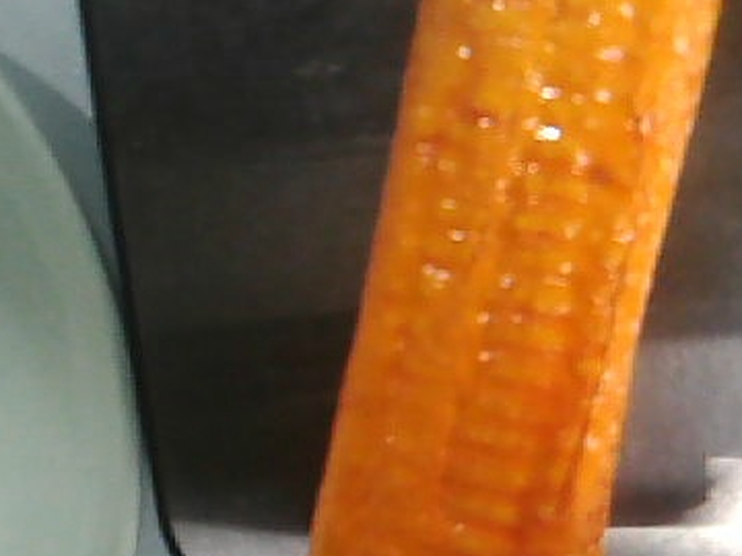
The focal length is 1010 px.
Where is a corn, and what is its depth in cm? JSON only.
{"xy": [567, 9], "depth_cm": 11.4}
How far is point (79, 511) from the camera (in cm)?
19.6
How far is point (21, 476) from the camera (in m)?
0.20
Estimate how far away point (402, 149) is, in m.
0.12
